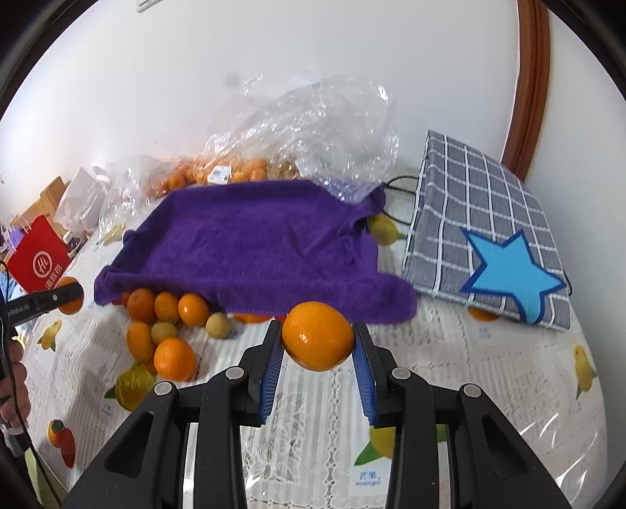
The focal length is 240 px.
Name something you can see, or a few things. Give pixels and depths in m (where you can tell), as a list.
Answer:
- blue star (488, 239): 0.258 m
- red paper bag (38, 262)

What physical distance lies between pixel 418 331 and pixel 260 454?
0.561ft

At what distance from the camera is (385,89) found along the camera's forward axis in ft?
0.762

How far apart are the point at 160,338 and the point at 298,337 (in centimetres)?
16.8

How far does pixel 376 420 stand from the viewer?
62 millimetres

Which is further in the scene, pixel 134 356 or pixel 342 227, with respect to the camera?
pixel 342 227

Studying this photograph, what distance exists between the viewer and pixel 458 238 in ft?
0.870

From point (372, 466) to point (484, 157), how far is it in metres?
0.476

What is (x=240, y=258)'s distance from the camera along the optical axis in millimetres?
279

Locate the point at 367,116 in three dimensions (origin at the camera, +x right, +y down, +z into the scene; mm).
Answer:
(65, -197, 269)

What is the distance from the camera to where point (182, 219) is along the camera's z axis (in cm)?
35.1

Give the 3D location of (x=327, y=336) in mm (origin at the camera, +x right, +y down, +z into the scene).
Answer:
(4, 30, 102)

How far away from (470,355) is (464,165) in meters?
0.304

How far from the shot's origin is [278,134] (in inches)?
16.08

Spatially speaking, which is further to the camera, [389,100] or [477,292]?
[389,100]

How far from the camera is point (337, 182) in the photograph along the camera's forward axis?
328 mm

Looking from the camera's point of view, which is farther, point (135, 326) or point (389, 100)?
point (389, 100)

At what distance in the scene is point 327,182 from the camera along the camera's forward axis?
334mm
